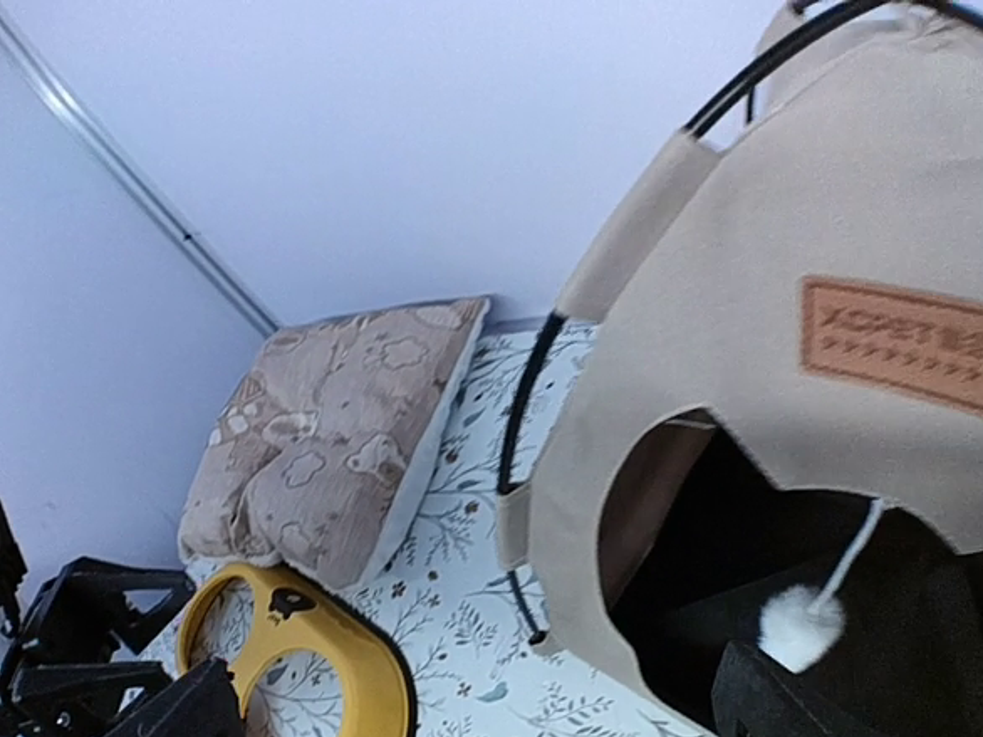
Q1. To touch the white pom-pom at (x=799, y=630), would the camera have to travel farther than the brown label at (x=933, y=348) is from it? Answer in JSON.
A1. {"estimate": "yes"}

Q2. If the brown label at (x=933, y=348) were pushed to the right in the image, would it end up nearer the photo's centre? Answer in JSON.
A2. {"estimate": "no"}

